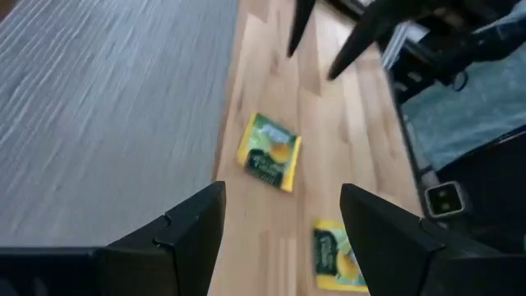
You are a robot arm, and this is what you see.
- the yellow-green tea packet at x=269, y=147 width estimate: 2.5 inches
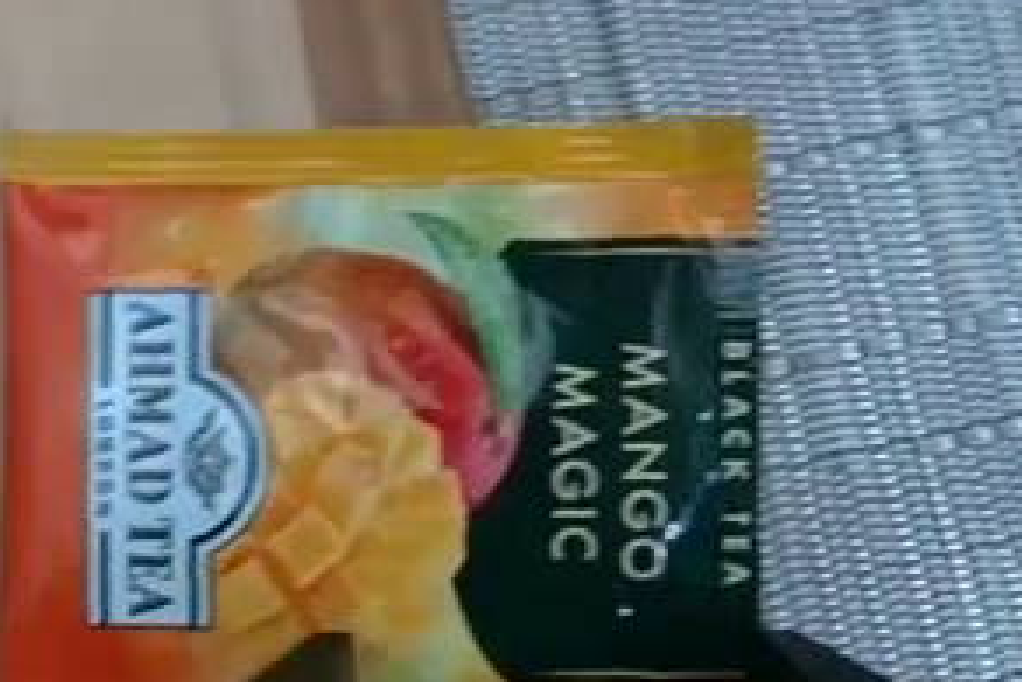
- the printed label at x=176, y=438 width estimate: 0.6 inches
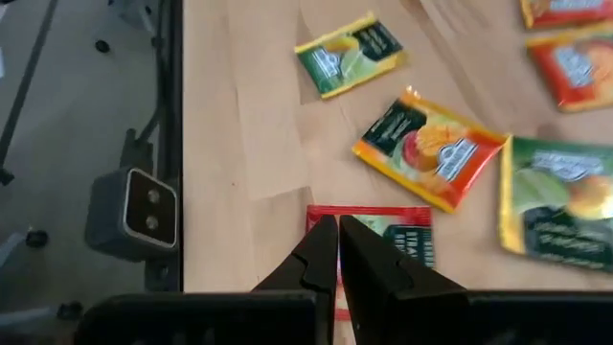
- the yellow-orange tea packet at x=424, y=145 width estimate: 2.9 inches
